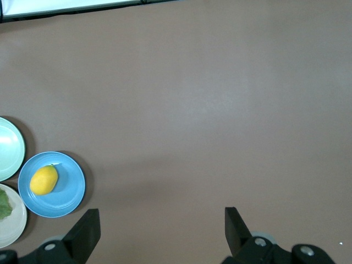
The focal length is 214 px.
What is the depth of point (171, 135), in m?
0.643
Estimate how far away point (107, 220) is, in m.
0.653
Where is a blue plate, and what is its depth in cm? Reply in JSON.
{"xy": [69, 194], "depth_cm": 63.6}
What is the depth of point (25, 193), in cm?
62.7
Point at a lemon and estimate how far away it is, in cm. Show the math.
Position in the image: (43, 180)
Endpoints: (36, 171), (53, 189)
Apparent span = sqrt((53 - 36)^2 + (189 - 171)^2) = 25 px
True span: about 6.7 cm
Depth = focal length * true span / apparent span = 214 * 6.7 / 25 = 57.4 cm
